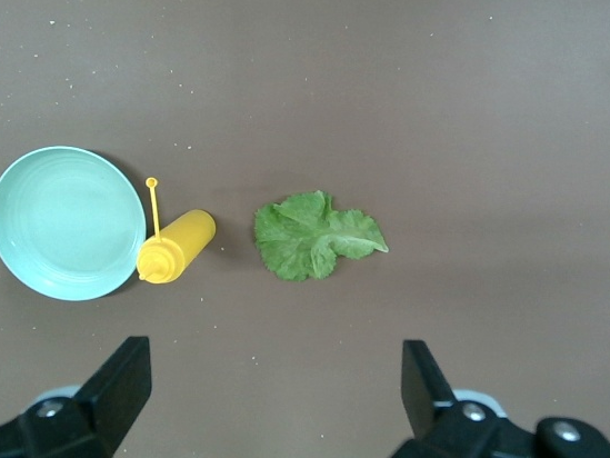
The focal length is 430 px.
If the wrist camera rolled 180 degrees about its lens axis, on which side of the green lettuce leaf would the yellow squeeze bottle at pixel [166, 255] appear, right or left?
(1) right
(2) left
=> (1) right
If you walked around to the far side and faced the camera, would the green lettuce leaf be on your right or left relative to the yellow squeeze bottle at pixel [166, 255]?
(1) right
(2) left
=> (2) left
